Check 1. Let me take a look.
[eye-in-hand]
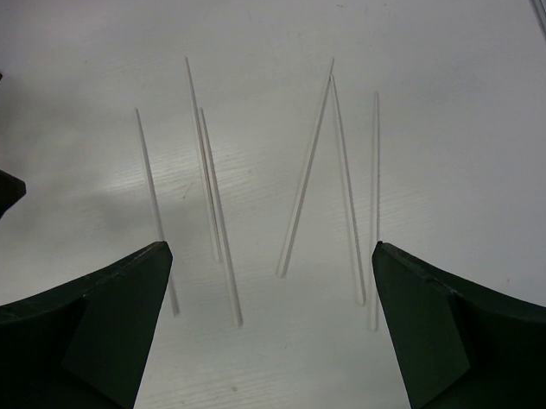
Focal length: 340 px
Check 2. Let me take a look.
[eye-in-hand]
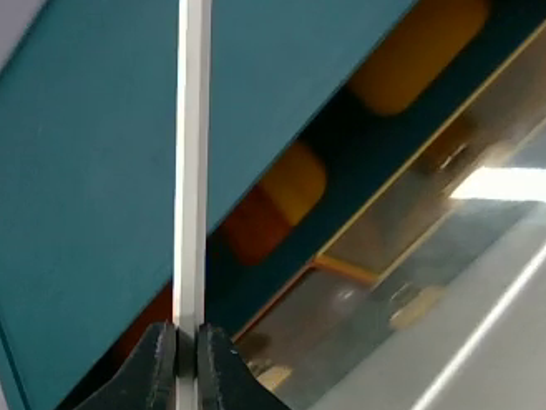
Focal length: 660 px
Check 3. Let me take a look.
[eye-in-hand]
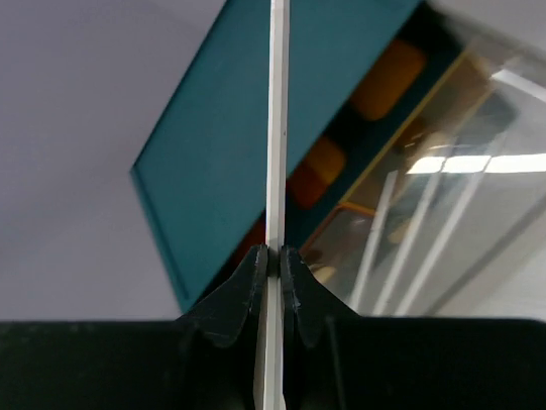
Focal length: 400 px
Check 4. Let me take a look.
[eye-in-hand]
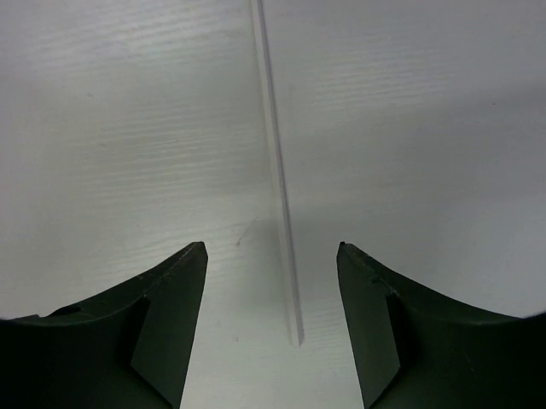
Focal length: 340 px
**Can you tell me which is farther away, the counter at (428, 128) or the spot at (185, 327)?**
The counter at (428, 128)

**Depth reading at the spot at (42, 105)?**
17.2 cm

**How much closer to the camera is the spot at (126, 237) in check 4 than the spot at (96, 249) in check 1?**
16.9 cm

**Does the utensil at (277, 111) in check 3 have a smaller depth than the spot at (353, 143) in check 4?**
Yes

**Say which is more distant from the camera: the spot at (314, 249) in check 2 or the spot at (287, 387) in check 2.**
The spot at (287, 387) in check 2

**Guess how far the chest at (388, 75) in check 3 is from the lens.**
34.0 cm

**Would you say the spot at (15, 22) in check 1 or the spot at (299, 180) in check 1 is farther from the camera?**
The spot at (15, 22) in check 1

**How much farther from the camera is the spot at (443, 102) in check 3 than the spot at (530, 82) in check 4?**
18.2 cm

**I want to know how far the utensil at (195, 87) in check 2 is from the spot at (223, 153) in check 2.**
16.1 cm

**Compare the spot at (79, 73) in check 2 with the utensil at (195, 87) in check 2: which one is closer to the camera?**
The utensil at (195, 87) in check 2

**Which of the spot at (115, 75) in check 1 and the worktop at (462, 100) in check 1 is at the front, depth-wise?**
The worktop at (462, 100) in check 1

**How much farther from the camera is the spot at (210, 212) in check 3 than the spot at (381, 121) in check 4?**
20.0 cm

